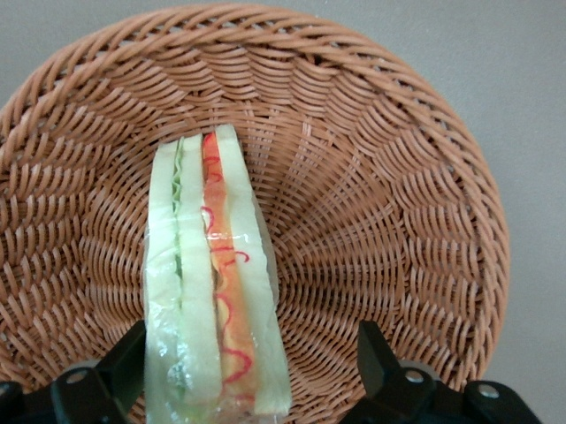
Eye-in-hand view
Of the sandwich at x=211, y=283 and pixel x=48, y=287, the lower depth value goes to the sandwich at x=211, y=283.
Of pixel x=344, y=46 and pixel x=30, y=286, the lower depth value goes to pixel x=344, y=46.
Of pixel x=302, y=30 and pixel x=233, y=326, the lower depth value goes to pixel x=233, y=326.
Of pixel x=26, y=95 and pixel x=169, y=128, the lower depth value goes to pixel x=26, y=95.
